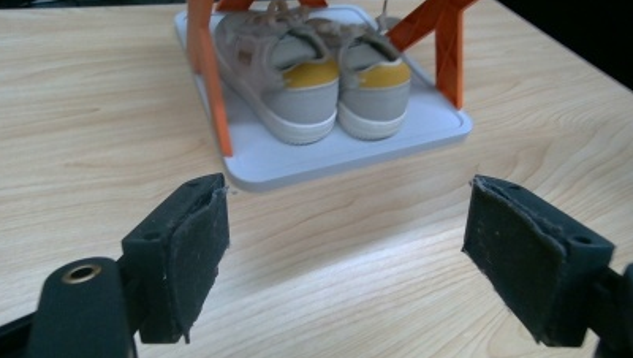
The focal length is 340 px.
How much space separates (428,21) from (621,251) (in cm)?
26.9

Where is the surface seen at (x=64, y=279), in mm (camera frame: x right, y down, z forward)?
(-45, 18, 61)

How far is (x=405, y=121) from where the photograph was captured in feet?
1.07

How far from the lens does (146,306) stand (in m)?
0.07

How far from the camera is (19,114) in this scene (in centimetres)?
26.8

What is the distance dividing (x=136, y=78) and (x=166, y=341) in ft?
1.01

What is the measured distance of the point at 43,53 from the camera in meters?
0.32

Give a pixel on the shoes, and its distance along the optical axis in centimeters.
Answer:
[317, 81], 25.4 centimeters

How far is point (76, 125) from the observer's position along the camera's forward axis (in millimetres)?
271

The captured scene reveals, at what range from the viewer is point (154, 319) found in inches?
2.76

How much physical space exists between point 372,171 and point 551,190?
6.66 inches

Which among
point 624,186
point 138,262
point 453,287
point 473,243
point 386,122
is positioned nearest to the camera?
point 138,262

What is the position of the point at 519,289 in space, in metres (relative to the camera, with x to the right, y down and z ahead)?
(0.046, 0.025, 0.078)

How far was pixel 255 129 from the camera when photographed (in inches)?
11.45

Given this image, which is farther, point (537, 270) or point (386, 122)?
point (386, 122)

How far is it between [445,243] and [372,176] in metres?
0.08

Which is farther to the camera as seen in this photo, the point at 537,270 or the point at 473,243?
the point at 473,243

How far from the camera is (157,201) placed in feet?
0.79
